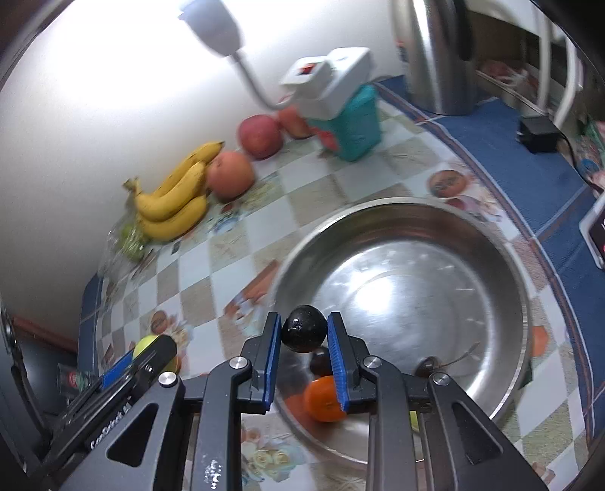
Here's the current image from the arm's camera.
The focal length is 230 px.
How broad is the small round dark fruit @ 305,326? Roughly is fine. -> 1 inch
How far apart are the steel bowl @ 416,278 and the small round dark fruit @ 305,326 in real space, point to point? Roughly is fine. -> 5 inches
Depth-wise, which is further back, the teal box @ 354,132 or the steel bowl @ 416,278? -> the teal box
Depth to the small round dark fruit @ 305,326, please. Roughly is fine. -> 4 inches
